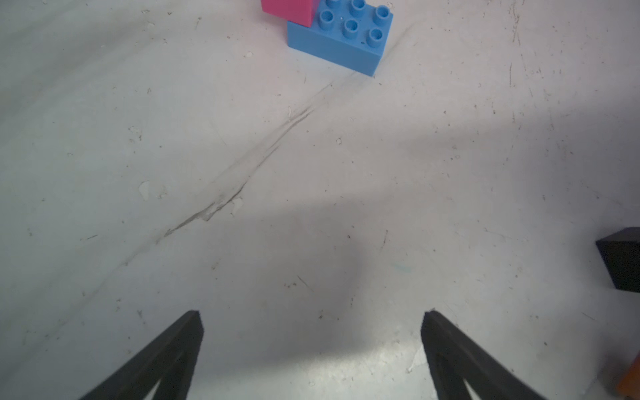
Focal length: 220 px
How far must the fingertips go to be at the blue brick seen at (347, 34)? 15.2 centimetres
